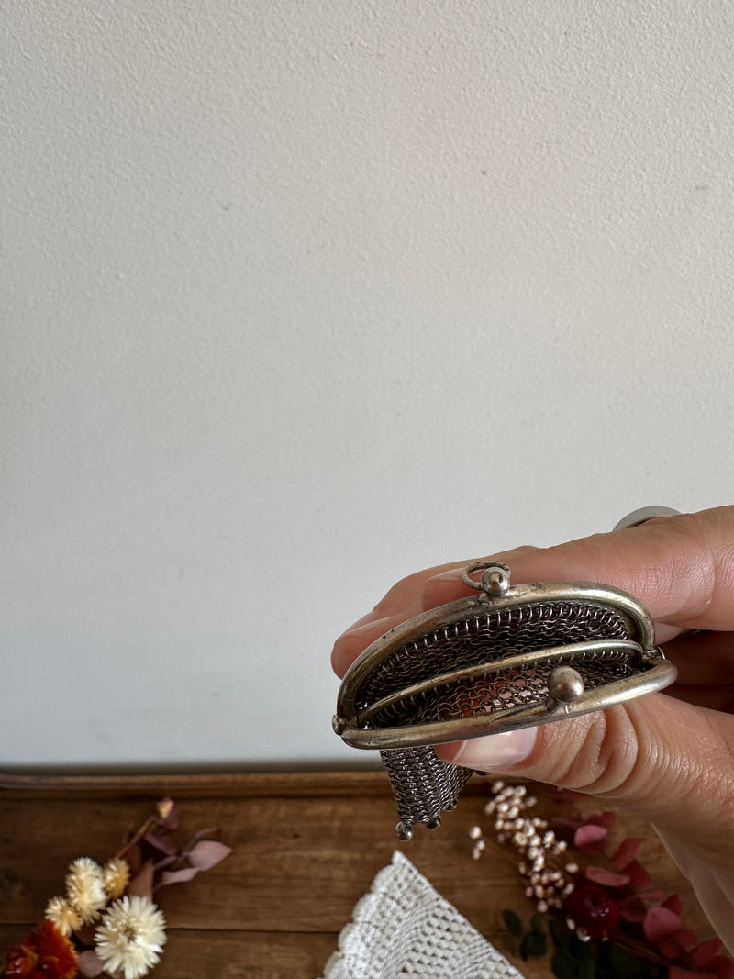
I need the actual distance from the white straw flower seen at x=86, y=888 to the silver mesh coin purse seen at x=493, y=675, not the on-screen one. Roughly 20.3 centimeters.
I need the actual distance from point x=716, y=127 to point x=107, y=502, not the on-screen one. Roughly 17.3 centimeters.
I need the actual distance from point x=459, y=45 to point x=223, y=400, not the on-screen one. Roughly 9.7 centimeters.
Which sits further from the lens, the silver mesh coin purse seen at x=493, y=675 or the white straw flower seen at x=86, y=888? The white straw flower.
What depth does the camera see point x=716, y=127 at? Roughly 17.6 centimeters.
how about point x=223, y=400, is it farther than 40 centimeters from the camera No.
